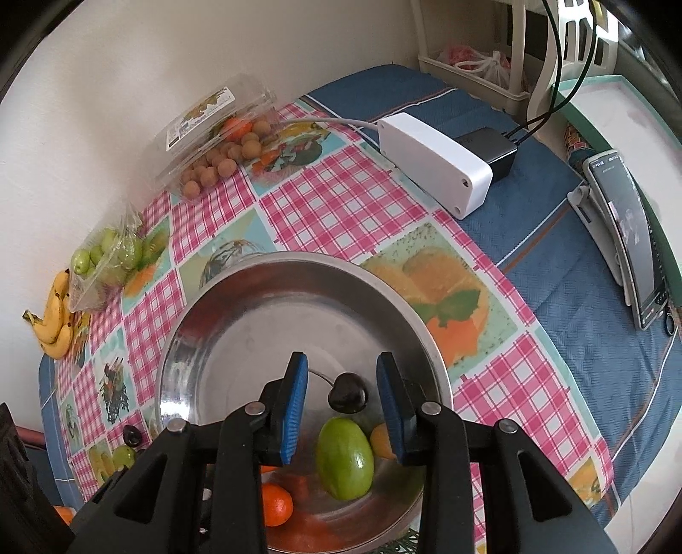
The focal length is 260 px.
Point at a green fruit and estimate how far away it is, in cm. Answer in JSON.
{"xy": [344, 458], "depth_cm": 13.0}
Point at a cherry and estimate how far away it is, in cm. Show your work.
Pixel: (348, 392)
Edge pixels: (328, 394), (359, 376)
Apparent span = √((359 − 328)² + (394 − 376)²) = 36 px
Actual span ≈ 2.3 cm
Distance = focal length × actual span ÷ apparent span = 260 × 2.3 ÷ 36 = 16.6 cm
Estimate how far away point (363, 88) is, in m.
0.306
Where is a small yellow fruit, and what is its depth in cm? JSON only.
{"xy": [380, 441], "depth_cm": 13.8}
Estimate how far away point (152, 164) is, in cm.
23.5
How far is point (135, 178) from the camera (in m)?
0.299
